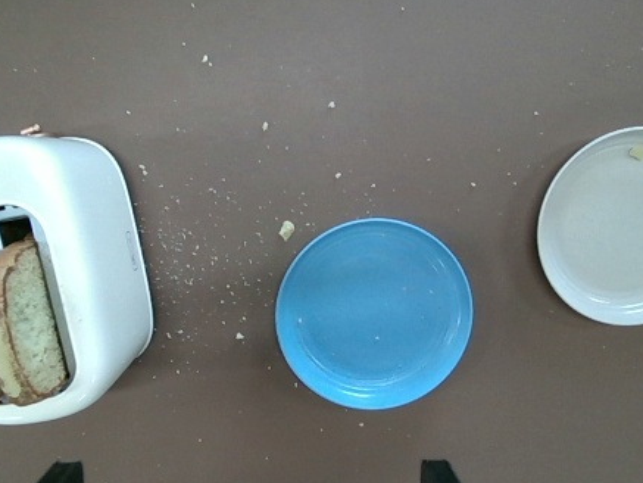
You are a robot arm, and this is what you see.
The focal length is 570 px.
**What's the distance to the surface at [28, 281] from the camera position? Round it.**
39 centimeters.

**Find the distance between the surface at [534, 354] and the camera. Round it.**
62 centimeters.

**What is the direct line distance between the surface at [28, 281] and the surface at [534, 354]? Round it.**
50 centimeters.

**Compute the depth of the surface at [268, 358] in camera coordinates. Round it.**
60 centimeters.

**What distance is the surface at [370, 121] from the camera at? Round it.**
57 centimeters.

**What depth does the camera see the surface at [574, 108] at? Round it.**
58 centimeters.

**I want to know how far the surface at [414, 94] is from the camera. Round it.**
57 centimeters.

